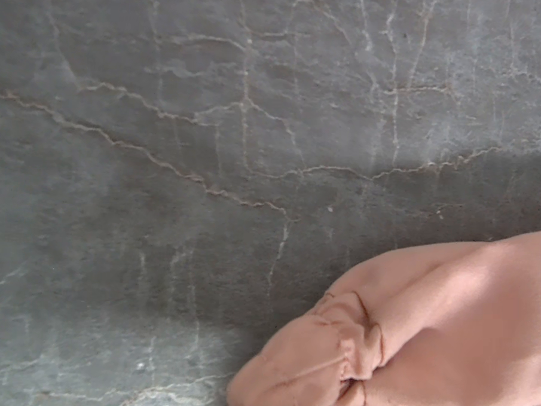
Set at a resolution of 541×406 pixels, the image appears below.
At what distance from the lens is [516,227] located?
5.40 inches

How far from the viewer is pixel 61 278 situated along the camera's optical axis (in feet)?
0.341

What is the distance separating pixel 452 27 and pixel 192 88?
0.266ft

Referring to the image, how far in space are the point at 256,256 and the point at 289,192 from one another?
0.065 ft

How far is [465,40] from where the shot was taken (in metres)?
0.125

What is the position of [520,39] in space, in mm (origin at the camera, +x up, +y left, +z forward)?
(50, -82, 130)

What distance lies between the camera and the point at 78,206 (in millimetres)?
103

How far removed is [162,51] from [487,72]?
10.0 cm

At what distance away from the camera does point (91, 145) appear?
0.337ft

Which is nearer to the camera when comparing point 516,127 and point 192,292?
point 192,292

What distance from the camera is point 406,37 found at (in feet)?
0.393

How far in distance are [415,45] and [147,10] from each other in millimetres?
76

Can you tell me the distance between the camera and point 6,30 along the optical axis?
9.6 centimetres

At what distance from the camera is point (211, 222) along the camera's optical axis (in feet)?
0.366

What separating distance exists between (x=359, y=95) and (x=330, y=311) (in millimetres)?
59

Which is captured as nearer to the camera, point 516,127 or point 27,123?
point 27,123

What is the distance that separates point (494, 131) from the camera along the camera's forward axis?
0.430ft

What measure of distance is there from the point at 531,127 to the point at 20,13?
0.152 metres

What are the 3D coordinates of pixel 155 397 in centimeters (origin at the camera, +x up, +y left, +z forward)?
(-5.1, 3.2, 11.3)

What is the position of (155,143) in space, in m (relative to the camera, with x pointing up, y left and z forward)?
(0.014, 0.029, 0.106)
